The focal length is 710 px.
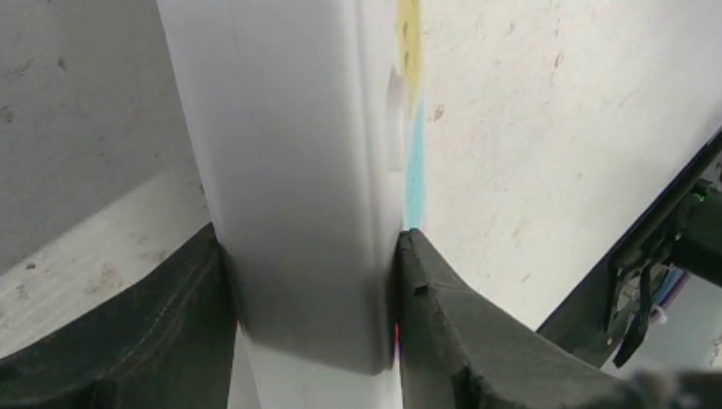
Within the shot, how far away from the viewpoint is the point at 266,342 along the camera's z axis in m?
0.136

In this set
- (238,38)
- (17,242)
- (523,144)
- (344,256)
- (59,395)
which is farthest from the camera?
(523,144)

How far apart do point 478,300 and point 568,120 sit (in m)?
0.237

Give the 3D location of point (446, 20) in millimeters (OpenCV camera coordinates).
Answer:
(27, -58, 221)

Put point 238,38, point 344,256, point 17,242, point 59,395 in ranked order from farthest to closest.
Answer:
point 17,242, point 344,256, point 238,38, point 59,395

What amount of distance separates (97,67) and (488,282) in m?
0.230

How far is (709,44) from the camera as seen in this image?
1.397 ft

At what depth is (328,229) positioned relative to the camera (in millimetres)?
114

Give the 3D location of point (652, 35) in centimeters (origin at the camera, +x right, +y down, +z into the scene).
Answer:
(14.6, -8.5, 35.3)

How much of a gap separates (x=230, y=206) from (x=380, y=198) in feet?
0.079

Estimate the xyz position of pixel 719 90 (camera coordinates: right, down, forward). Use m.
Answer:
(0.244, -0.078, 0.484)

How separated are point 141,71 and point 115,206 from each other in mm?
32

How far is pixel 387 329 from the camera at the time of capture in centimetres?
13.2

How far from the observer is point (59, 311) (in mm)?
160

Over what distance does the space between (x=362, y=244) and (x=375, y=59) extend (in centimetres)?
3.2

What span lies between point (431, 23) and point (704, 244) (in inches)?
13.97

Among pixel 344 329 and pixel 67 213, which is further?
pixel 67 213

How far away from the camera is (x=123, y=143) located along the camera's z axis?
15.3 cm

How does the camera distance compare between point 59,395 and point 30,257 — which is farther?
point 30,257

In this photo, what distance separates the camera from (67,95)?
138 mm

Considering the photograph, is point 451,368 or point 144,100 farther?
point 144,100

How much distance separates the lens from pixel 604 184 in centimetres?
39.1

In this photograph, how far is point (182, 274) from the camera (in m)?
0.111
